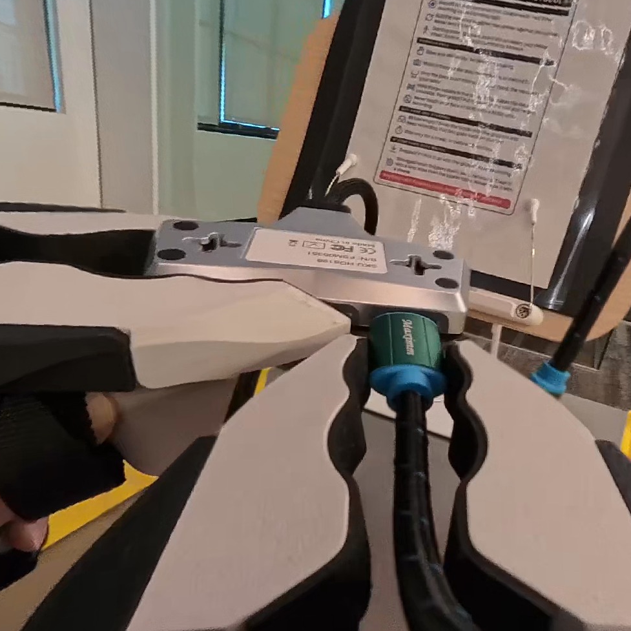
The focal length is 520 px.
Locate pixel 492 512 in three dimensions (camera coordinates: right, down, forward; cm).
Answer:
(2.7, 3.0, 7.2)

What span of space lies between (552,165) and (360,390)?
1.188 ft

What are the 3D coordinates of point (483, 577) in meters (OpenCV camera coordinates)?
(0.023, 0.035, 0.063)

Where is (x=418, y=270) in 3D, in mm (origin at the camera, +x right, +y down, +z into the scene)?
(33, -13, 159)

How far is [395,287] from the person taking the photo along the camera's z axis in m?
0.145

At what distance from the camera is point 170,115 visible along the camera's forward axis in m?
3.619

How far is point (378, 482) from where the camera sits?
0.390 meters

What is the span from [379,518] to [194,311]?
0.277 metres

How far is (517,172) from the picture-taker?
0.417 meters

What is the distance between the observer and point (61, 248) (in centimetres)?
17.2

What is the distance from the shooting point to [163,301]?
0.428ft

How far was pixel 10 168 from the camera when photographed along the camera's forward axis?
10.489ft

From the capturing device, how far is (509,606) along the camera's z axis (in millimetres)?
60

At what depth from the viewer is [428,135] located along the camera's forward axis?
17.83 inches
